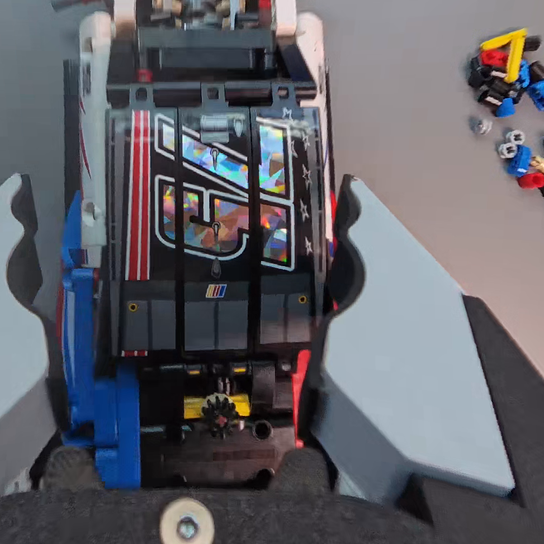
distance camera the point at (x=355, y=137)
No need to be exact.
23 cm
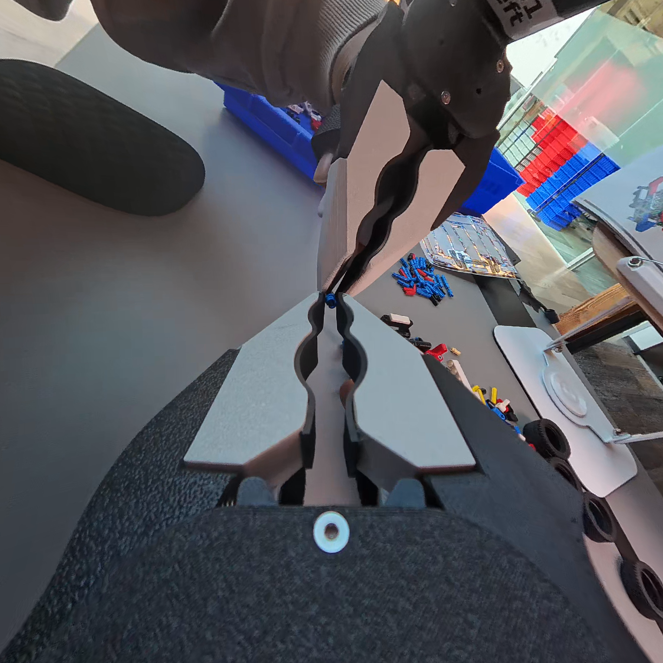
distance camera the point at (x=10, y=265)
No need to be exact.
19 cm
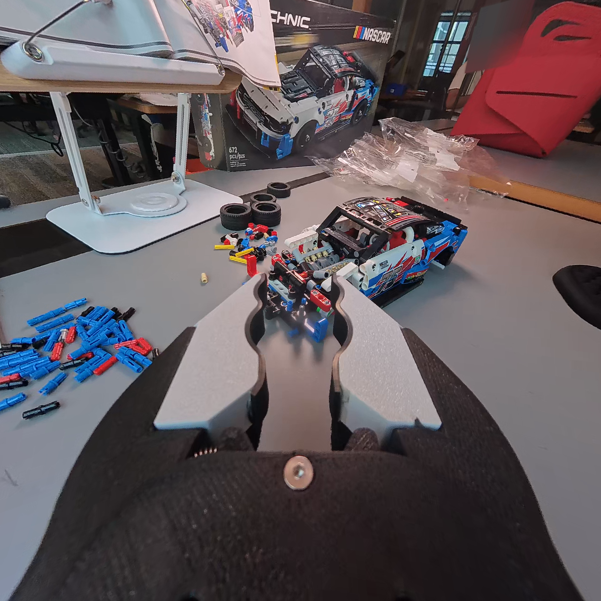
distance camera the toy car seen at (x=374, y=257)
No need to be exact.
23 cm
